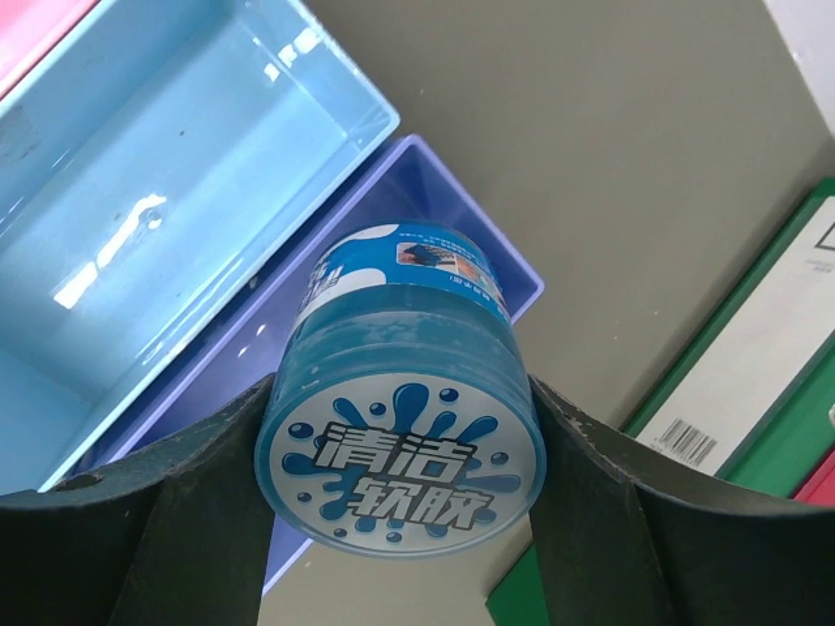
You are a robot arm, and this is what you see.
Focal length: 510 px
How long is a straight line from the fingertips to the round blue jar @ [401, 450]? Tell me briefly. The distance separating the round blue jar @ [401, 450] from the fingertips is 4.5 cm.
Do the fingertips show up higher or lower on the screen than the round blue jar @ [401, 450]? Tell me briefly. In the image, the fingertips appear higher than the round blue jar @ [401, 450].
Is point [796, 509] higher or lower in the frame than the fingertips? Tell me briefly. Point [796, 509] is lower in the frame.
